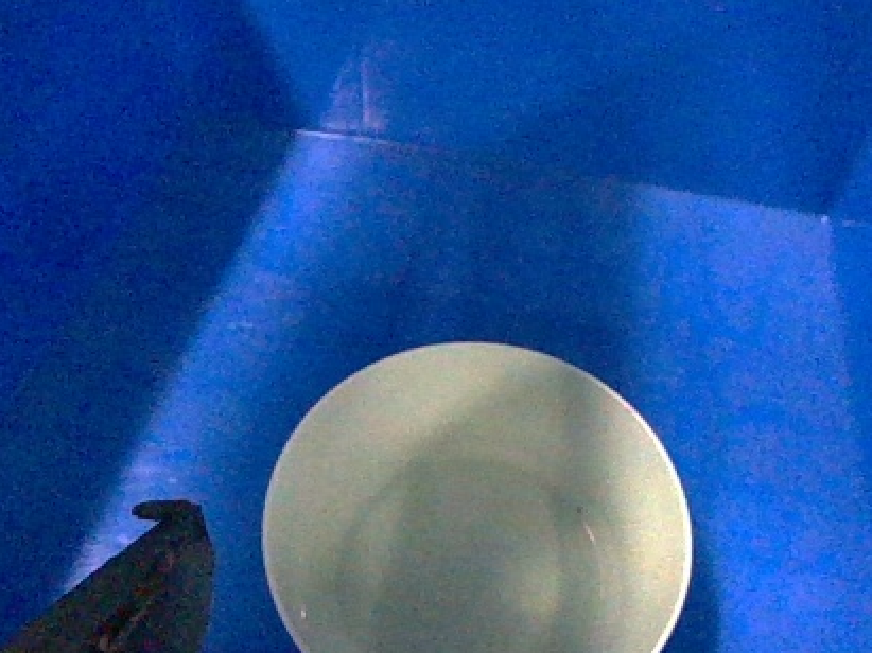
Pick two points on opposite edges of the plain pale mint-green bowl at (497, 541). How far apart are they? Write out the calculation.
True size ≈ 11.6 cm
Edges: (262, 541), (690, 541)
Size in pixels = 690 - 262 = 428 px
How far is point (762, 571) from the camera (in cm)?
28.5
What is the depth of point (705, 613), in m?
0.273
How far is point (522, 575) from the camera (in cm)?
27.3
